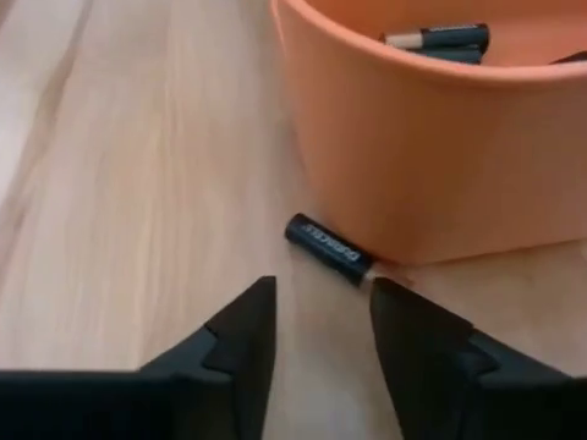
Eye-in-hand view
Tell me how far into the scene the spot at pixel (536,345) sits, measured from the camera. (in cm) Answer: 10.7 cm
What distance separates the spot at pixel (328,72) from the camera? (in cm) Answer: 7.5 cm
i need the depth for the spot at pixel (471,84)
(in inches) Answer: 2.4 in
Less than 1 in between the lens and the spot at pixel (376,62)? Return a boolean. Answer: False
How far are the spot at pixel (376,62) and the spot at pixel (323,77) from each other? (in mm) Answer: 15 mm
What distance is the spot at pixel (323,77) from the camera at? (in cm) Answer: 7.7 cm
